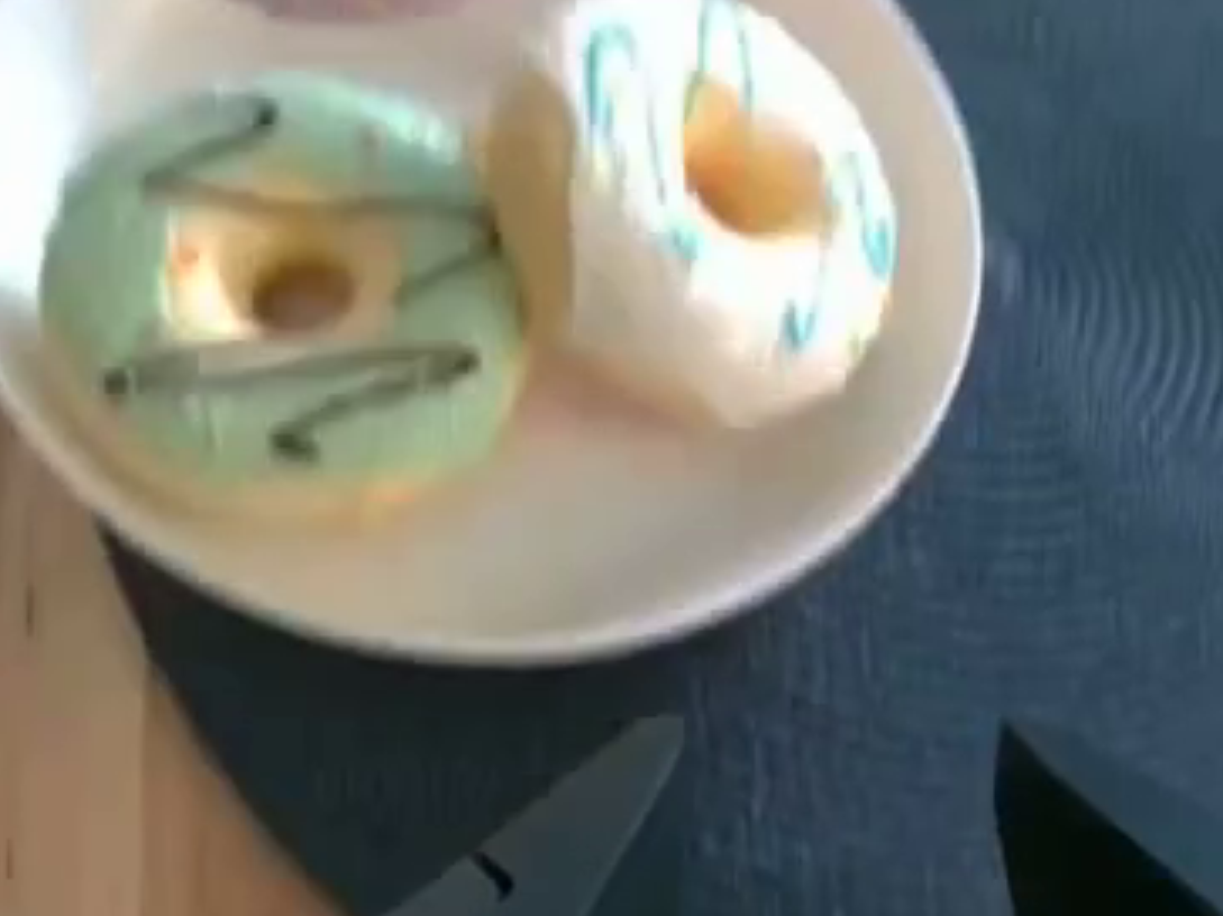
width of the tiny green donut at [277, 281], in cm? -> 7.4 cm
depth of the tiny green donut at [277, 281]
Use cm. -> 19.5 cm
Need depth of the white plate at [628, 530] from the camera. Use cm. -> 20.9 cm
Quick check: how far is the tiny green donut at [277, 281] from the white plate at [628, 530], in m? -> 0.077 m
